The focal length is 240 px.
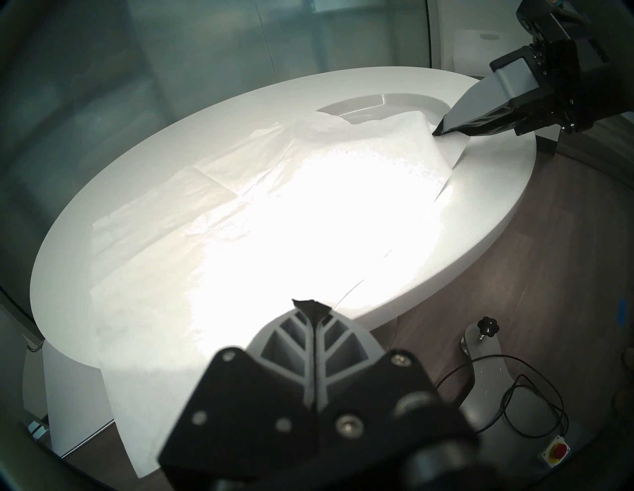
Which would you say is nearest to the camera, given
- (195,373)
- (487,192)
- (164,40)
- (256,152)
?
(195,373)

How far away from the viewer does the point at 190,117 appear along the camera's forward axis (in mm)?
692

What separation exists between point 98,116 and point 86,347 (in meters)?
0.860

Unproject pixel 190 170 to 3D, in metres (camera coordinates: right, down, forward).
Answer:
(-0.181, -0.107, 0.334)

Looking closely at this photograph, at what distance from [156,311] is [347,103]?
35.1cm

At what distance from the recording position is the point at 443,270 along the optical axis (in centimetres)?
13.4

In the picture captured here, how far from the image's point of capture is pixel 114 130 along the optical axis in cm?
67.6

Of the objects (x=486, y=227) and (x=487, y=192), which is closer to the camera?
(x=486, y=227)

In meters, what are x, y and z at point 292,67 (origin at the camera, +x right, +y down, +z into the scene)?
(-0.101, -0.763, 0.964)

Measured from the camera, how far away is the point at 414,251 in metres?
0.146

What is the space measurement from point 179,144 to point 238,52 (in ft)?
2.007

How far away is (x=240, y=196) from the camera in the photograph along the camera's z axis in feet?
0.792

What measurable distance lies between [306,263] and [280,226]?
4.8 centimetres

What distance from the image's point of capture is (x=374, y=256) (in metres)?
0.150

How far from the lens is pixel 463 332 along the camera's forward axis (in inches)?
28.18

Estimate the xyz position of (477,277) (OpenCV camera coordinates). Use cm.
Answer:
(64.4, 13.5, 90.2)

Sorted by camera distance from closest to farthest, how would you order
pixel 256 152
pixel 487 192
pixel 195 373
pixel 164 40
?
pixel 195 373 < pixel 487 192 < pixel 256 152 < pixel 164 40

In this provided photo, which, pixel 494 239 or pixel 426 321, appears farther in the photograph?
pixel 426 321

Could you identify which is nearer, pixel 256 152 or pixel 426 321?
pixel 256 152

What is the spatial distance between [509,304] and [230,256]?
3.308 ft

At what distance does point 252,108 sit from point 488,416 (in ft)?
3.219

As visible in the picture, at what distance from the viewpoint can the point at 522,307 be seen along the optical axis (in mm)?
768

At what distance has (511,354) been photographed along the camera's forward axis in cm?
66.7
